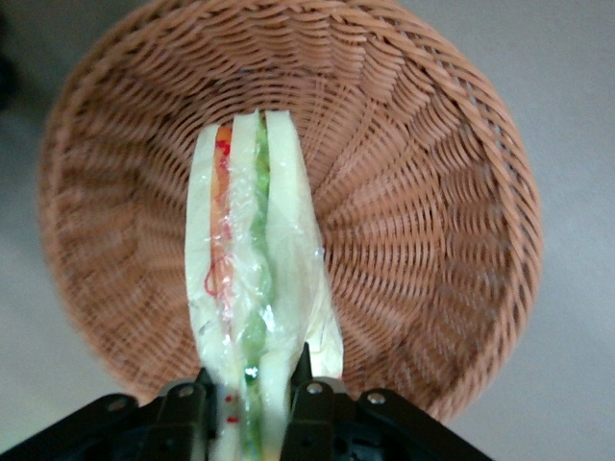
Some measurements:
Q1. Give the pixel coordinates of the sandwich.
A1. [252, 279]

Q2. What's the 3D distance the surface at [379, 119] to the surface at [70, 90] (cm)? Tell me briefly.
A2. Around 17.0cm, point to point.

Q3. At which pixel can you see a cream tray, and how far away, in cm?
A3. I don't see the cream tray anywhere in the frame.

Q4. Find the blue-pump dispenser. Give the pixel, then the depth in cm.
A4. I can't tell, because I don't see any blue-pump dispenser.

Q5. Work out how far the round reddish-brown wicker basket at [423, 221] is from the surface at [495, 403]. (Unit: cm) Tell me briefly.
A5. That's roughly 16.2cm.

